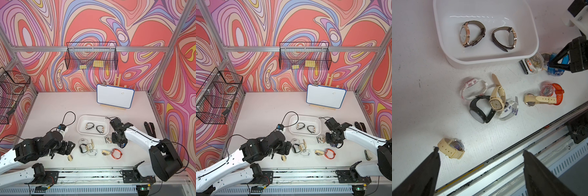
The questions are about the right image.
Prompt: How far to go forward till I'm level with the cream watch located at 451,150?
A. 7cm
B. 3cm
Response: A.

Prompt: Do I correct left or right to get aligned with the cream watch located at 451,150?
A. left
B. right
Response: A.

